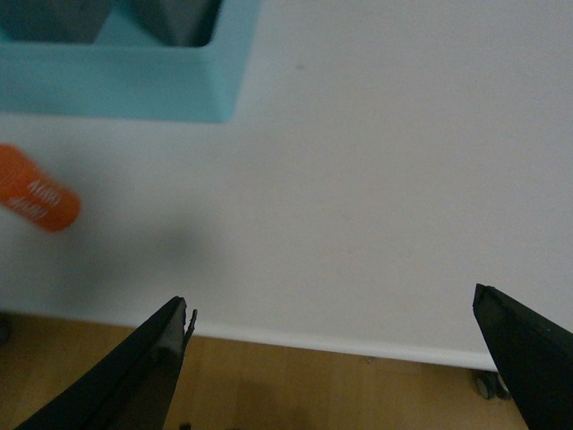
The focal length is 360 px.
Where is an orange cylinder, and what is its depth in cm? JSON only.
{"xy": [36, 202], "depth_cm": 31.1}
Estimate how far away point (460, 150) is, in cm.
36.6
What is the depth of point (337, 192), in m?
0.353
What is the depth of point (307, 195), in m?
0.353
